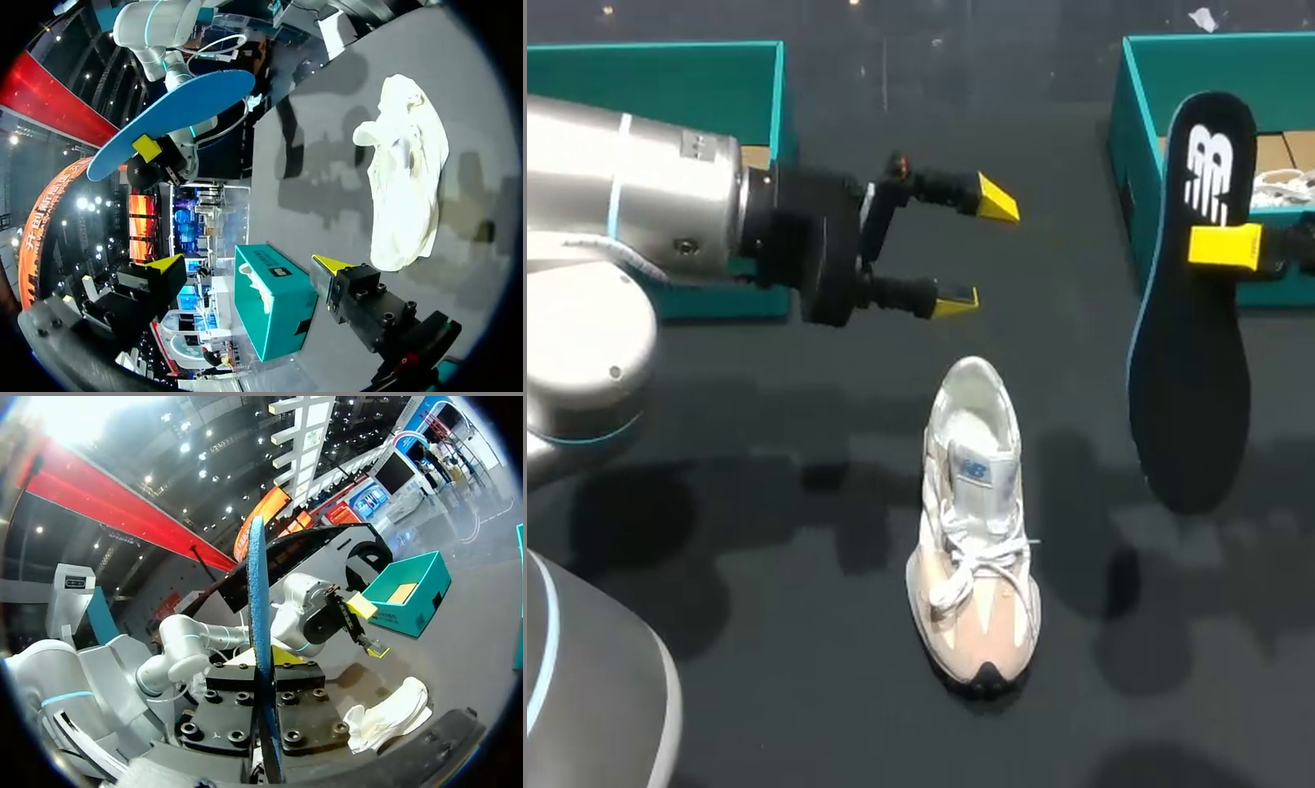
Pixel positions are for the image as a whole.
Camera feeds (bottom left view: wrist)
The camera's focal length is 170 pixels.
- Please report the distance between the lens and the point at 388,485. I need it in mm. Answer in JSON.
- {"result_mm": 4891}
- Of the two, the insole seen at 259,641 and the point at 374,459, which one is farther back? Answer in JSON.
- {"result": "point at 374,459"}
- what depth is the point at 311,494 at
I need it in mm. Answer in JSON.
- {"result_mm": 7469}
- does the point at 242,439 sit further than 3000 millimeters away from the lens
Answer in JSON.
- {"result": true}
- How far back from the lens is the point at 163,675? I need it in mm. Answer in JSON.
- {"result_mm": 409}
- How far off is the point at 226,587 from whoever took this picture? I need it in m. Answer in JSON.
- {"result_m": 2.875}
